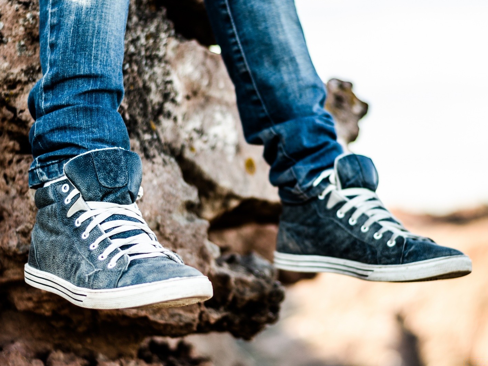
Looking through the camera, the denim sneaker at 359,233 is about 68.0 centimetres away.
